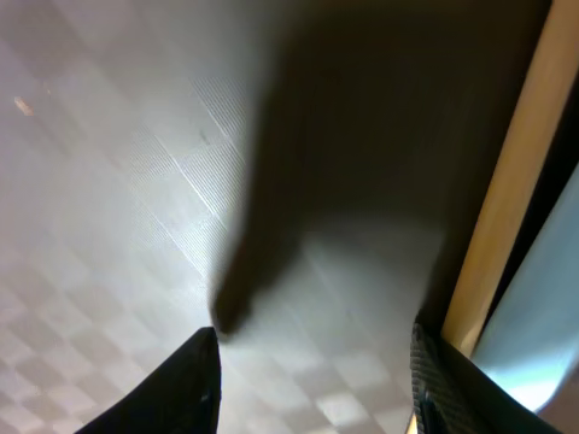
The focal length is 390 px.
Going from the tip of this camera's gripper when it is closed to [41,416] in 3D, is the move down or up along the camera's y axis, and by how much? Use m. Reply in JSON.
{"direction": "down", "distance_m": 0.029}

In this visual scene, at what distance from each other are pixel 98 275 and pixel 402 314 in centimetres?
7.3

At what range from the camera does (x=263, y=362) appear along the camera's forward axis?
0.344 feet

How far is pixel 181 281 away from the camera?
0.311ft

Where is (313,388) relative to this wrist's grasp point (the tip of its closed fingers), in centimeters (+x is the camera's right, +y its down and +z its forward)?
(-0.1, 1.3, 1.2)

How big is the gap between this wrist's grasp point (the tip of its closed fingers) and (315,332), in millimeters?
6

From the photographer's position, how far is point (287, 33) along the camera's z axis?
0.065 m

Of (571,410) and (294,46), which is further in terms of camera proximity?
(571,410)

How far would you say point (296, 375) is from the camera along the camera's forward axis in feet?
0.346

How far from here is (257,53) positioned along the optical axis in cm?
6.7

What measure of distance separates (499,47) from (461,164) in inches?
0.81

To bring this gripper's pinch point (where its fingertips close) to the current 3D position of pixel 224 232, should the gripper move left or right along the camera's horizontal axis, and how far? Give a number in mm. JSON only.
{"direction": "left", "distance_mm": 21}

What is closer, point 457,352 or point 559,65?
point 559,65

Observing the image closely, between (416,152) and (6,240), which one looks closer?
(416,152)

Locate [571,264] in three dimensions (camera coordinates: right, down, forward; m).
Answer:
(0.055, 0.009, 0.072)

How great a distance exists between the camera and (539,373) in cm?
8.7

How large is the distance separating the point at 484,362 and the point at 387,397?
3.0cm

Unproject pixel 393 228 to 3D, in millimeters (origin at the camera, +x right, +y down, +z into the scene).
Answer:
(22, 2, 79)

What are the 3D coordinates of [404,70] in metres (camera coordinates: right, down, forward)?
(0.020, -0.025, 0.065)

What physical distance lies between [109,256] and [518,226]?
0.288 feet

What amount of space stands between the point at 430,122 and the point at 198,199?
4.8cm

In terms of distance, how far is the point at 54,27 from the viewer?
0.070 m

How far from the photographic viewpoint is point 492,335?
3.27 inches

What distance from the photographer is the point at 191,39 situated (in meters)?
0.068

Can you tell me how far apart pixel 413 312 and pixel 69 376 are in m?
0.100
